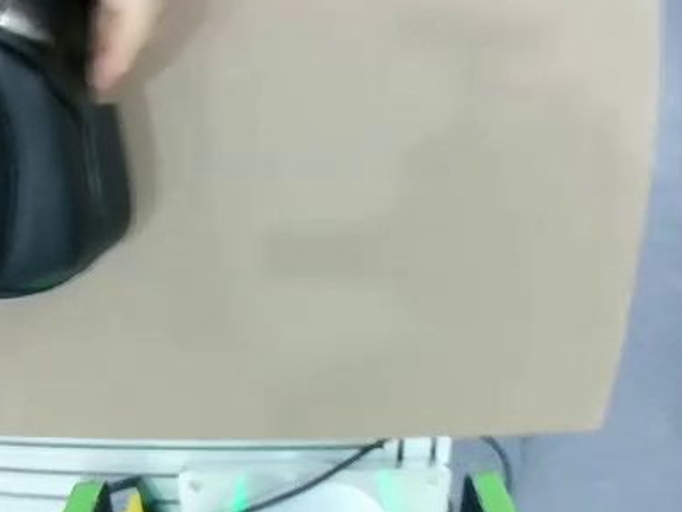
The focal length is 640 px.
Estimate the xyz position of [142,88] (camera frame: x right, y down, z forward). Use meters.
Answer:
(-0.101, -0.089, 0.317)

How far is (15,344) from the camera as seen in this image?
13.81 inches

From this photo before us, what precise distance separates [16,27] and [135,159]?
0.118 m

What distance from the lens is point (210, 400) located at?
1.221ft

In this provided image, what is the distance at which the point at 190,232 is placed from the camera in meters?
0.342

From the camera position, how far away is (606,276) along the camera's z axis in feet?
1.215

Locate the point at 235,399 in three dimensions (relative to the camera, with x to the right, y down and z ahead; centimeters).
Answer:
(-6.2, 8.5, 37.3)

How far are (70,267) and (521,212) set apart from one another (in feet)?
0.785

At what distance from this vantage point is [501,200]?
351 millimetres

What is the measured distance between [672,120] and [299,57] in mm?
1200

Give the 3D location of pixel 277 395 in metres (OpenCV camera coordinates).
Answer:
(-0.037, 0.082, 0.374)

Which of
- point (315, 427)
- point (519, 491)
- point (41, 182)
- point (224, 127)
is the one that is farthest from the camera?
point (519, 491)

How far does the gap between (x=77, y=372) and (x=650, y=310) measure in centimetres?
132.1

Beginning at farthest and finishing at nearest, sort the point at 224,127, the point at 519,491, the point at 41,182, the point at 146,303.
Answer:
1. the point at 519,491
2. the point at 146,303
3. the point at 224,127
4. the point at 41,182

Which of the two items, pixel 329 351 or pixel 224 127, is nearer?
pixel 224 127

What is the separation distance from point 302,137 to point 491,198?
0.354ft

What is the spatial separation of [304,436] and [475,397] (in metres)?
0.108

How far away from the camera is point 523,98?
33.6 cm

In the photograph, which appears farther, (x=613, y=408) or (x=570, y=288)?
(x=613, y=408)

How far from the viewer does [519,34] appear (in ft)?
1.070

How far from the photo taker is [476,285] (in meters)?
0.365

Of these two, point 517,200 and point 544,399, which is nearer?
point 517,200

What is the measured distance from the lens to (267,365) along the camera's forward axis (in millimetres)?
368
